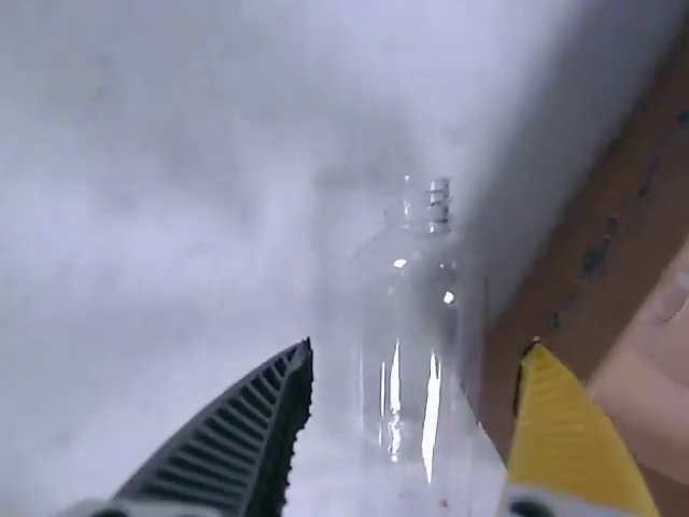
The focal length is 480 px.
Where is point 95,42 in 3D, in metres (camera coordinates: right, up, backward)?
(-0.074, 0.064, -0.144)

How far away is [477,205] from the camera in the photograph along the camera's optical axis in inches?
6.66

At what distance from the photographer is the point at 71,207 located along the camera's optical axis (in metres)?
0.156

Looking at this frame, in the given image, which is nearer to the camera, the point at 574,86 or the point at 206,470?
the point at 206,470

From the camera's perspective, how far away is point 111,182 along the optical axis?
15.5cm

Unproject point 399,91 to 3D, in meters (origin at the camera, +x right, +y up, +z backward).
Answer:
(0.017, 0.054, -0.157)

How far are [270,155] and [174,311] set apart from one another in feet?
0.207

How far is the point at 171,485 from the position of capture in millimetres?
80

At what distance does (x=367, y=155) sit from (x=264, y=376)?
0.274 feet

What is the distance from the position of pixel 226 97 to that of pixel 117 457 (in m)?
0.136

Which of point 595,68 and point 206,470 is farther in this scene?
point 595,68

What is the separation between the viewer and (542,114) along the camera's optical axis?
0.164m

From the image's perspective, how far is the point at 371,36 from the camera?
0.499ft

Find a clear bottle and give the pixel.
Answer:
(415,324)

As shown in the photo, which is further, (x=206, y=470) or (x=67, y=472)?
(x=67, y=472)

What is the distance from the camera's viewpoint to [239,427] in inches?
3.73

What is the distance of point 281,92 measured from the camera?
15.3cm

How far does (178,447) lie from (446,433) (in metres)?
0.131
